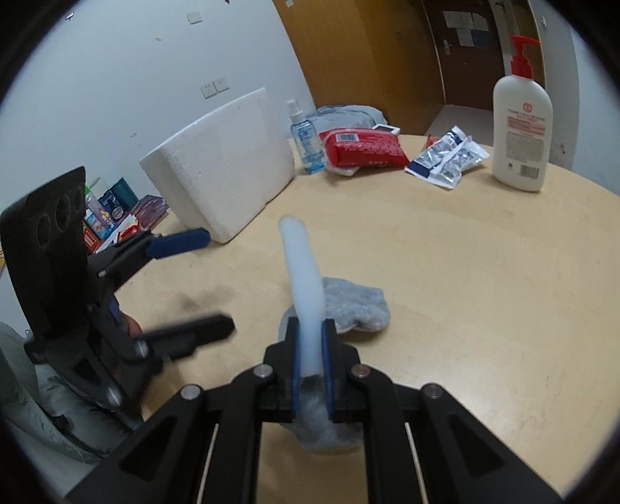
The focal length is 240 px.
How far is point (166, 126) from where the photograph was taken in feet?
2.873

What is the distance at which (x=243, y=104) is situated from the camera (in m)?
0.252

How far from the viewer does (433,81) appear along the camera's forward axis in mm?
2028

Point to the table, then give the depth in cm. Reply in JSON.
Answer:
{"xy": [485, 291], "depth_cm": 15.3}

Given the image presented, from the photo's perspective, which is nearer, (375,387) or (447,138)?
(375,387)

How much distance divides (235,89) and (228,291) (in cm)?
137.8

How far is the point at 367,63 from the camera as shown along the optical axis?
42.47 inches

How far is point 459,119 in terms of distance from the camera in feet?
7.057

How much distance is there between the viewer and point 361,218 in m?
0.257

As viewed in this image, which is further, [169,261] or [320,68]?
[320,68]

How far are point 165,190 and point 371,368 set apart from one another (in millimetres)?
359

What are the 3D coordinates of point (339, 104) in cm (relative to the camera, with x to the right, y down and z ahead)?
(21.0, -118.4, 146.5)

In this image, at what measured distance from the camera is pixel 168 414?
5.2 cm

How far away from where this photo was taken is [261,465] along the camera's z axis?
0.120 meters

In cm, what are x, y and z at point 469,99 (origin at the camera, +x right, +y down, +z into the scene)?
(239.2, -248.2, 231.9)

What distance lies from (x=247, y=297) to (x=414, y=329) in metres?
0.160

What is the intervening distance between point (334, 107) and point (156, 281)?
1704 millimetres

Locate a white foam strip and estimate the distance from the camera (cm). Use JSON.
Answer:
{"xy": [302, 279], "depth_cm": 12.8}

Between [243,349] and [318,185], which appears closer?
[243,349]
